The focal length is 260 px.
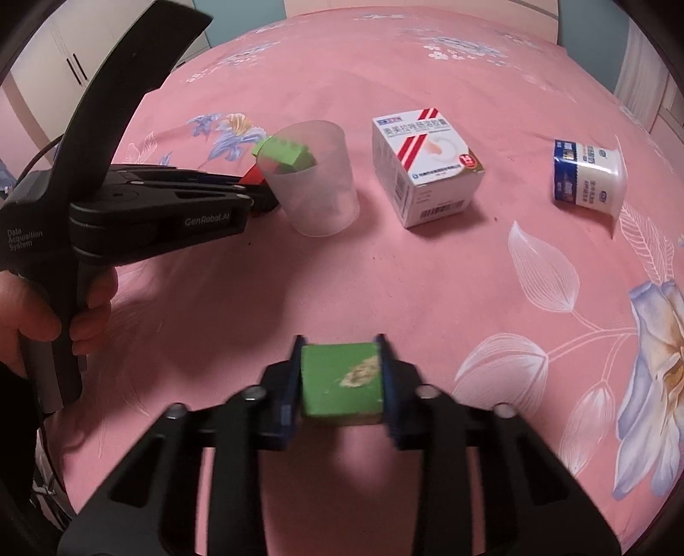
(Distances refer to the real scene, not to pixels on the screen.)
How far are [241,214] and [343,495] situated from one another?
0.424ft

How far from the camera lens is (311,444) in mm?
98

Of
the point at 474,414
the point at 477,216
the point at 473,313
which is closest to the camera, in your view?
the point at 474,414

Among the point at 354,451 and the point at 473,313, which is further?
the point at 473,313

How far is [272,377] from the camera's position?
0.293ft

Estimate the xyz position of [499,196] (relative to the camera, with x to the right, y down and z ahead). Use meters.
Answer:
(0.108, -0.057, 0.147)

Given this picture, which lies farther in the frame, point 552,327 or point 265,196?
point 265,196

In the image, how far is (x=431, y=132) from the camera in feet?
0.391

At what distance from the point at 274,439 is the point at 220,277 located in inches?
4.25

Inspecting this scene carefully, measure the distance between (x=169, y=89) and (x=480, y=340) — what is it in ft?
2.822

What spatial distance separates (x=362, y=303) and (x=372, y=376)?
0.045 meters

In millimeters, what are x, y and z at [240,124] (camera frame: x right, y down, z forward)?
(-100, -156, 216)

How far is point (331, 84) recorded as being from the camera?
25.5cm

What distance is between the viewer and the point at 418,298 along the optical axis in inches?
4.90

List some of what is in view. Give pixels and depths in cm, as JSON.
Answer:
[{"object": "green cube", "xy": [341, 379], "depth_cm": 9.0}]

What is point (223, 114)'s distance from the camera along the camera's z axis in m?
0.224

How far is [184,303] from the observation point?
0.140 m

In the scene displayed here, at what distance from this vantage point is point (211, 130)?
22.6cm
